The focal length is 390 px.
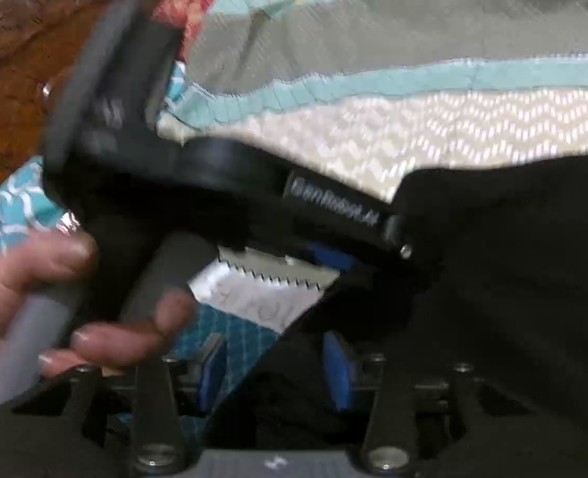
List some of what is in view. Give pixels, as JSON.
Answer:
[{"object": "pants", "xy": [543, 280]}]

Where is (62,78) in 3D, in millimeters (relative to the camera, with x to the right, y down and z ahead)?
(-604, -430, 847)

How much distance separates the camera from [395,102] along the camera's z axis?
1.405 feet

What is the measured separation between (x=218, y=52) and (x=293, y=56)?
0.686ft

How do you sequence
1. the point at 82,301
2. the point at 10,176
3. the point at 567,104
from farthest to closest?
the point at 10,176, the point at 567,104, the point at 82,301

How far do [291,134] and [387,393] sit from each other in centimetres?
43.4

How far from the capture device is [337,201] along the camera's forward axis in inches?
4.64

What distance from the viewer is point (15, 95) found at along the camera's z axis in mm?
762

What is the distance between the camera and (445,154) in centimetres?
31.8

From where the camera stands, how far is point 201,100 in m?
0.742

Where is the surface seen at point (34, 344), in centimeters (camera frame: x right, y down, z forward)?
(-9.3, 3.7, 11.5)

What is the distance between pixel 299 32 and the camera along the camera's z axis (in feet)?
2.207

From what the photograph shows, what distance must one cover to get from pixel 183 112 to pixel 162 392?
0.739m

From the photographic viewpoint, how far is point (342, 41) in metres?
0.605

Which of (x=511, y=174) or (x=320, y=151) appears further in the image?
(x=320, y=151)

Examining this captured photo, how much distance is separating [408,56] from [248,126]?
26.2 centimetres

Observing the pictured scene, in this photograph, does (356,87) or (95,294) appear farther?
(356,87)

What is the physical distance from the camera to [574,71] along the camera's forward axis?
0.317 m
